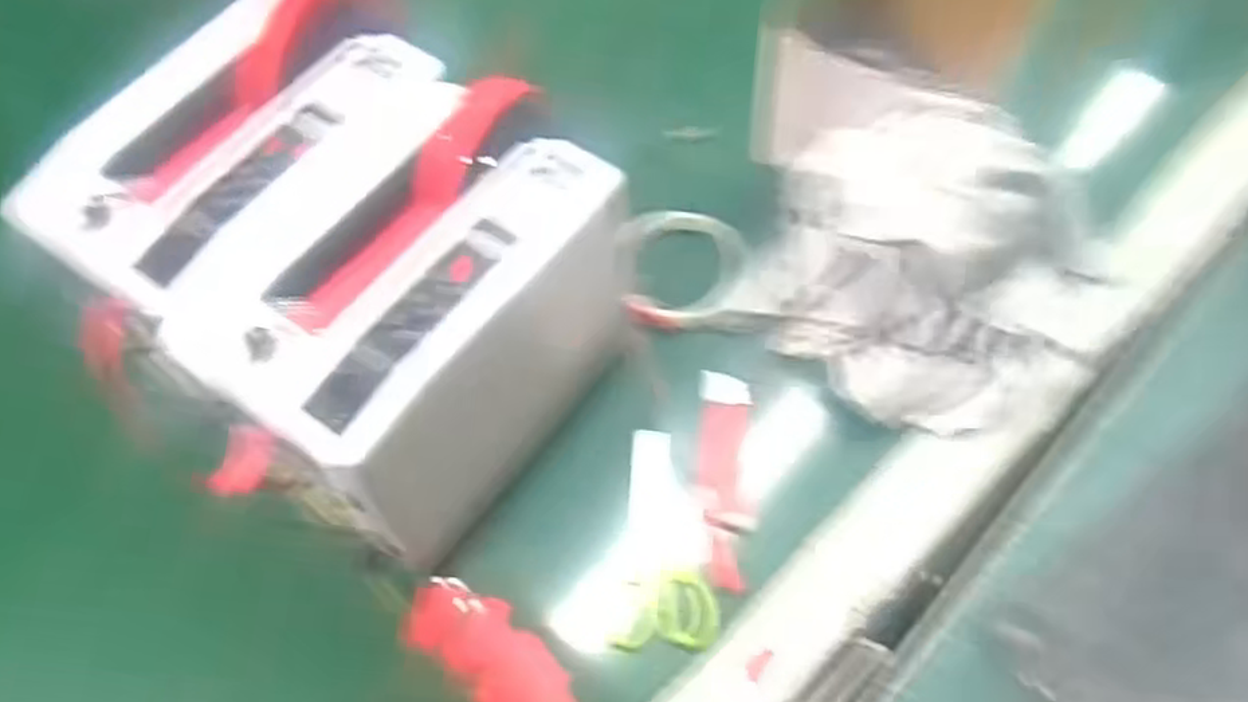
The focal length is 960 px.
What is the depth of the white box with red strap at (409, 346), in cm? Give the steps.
Opposite edges: (564, 140), (281, 461)
Physical size ~ 24.2 cm
Size in pixels = sqrt((564 - 281)**2 + (461 - 140)**2) = 428 px
Distance = focal length * physical size / size in pixels = 960 * 24.2 / 428 = 54.3 cm
